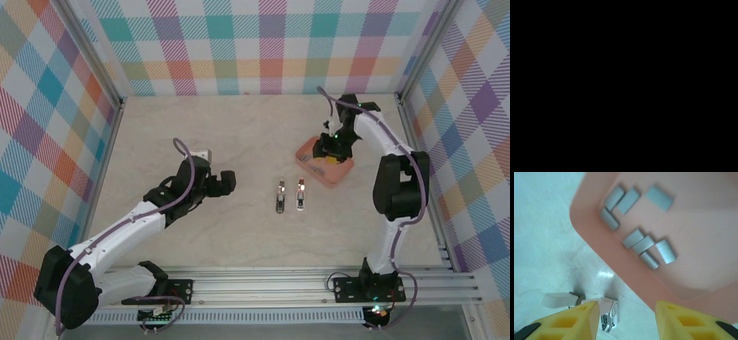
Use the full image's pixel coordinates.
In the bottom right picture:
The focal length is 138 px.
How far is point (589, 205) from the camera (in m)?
0.156
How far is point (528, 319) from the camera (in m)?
0.375
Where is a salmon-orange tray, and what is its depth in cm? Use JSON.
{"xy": [696, 277], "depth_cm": 16.0}
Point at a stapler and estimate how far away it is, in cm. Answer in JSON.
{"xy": [609, 311], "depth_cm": 19.8}
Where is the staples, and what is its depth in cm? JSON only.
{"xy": [644, 245], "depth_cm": 16.7}
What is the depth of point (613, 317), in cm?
22.7
